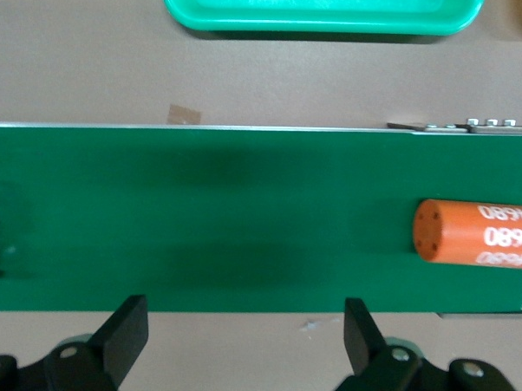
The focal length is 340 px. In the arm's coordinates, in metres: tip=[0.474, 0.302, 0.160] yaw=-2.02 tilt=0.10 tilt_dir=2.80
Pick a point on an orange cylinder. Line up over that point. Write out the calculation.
Orange cylinder: at (454, 232)
Where the gripper would land: (254, 235)
Offset right in the image ≈ 0.135 m
Offset up in the image ≈ 0.013 m
Image right, in the arm's axes = (cos(yaw), sin(yaw)) = (cos(-2.02), sin(-2.02)) = (-0.434, -0.901)
Image up, in the arm's axes = (-sin(yaw), cos(yaw)) = (0.901, -0.434)
Move = offset right × image right + offset up × image up = 0.135 × (-0.434, -0.901) + 0.013 × (0.901, -0.434) = (-0.047, -0.127) m
New position = tip + move = (0.474, 0.302) + (-0.047, -0.127) = (0.427, 0.175) m
Length of the move = √((-0.047)² + (-0.127)²) = 0.135 m
Lined up before moving (within 0.02 m)? 0.135 ≥ 0.02, so no
